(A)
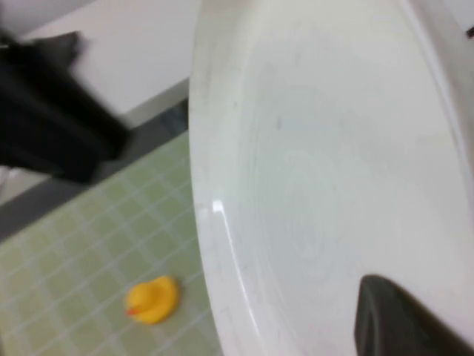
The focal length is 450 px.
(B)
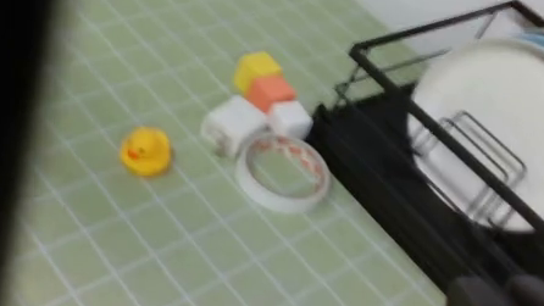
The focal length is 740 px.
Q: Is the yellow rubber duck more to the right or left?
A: Left.
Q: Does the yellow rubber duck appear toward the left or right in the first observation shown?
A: Left.
